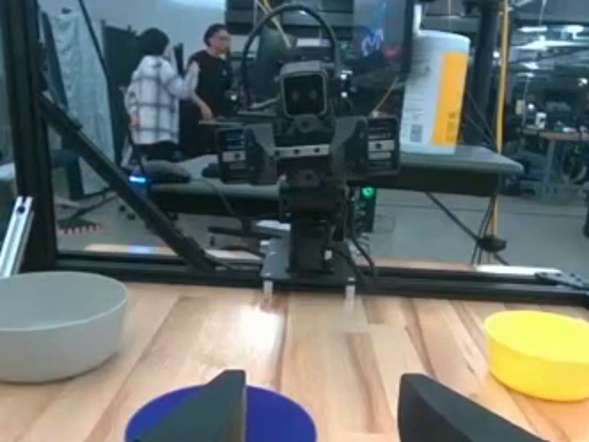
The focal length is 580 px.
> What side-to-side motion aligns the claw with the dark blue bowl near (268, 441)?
1.9 cm left
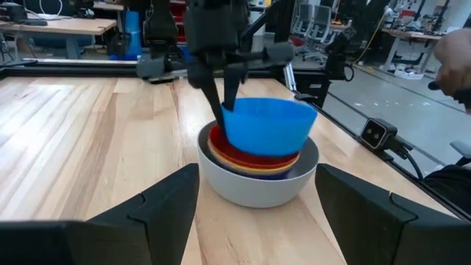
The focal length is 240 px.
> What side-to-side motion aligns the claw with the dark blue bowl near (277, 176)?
3.3 cm right
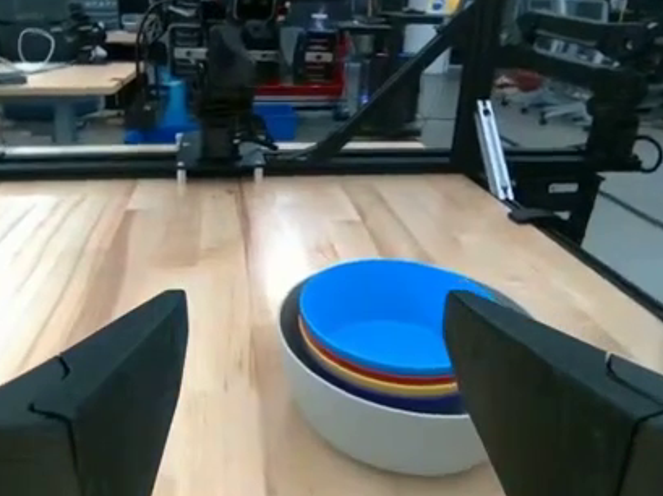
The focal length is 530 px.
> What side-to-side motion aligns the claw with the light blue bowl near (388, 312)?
6.8 cm right
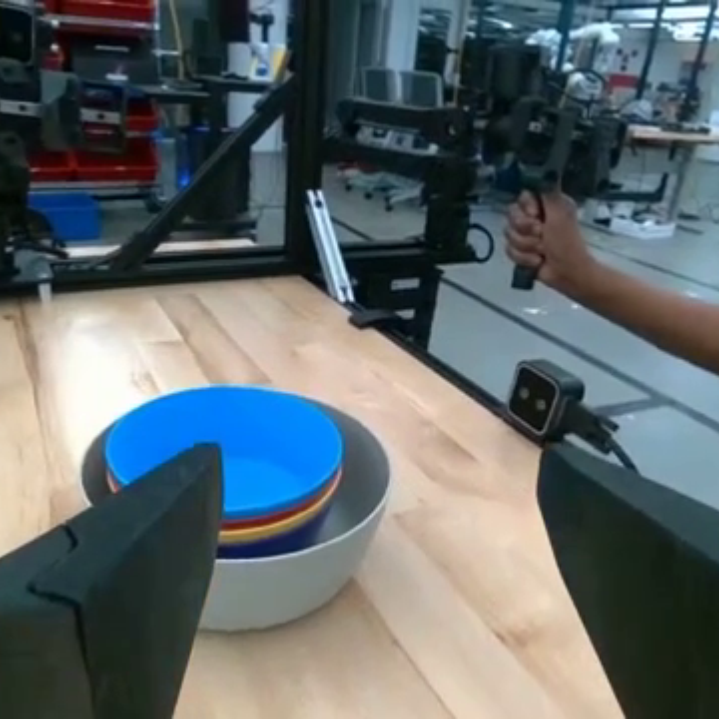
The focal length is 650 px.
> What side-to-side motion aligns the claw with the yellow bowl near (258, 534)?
4.0 cm left
